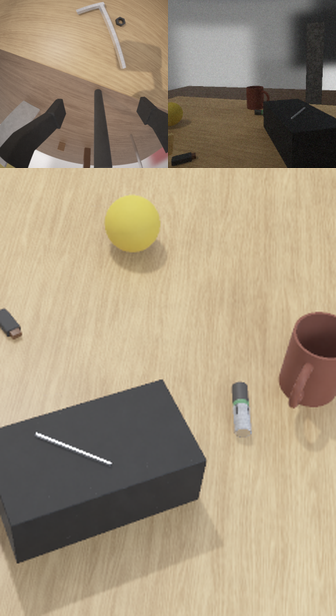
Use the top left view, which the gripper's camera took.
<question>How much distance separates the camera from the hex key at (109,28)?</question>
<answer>about 6.8 centimetres</answer>
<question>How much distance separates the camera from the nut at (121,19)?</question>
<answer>about 6.3 centimetres</answer>
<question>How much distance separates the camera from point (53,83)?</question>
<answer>about 99.4 centimetres</answer>
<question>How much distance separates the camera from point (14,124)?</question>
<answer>about 76.4 centimetres</answer>
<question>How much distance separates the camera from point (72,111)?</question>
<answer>about 112.9 centimetres</answer>
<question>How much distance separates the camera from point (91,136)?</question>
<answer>about 134.9 centimetres</answer>
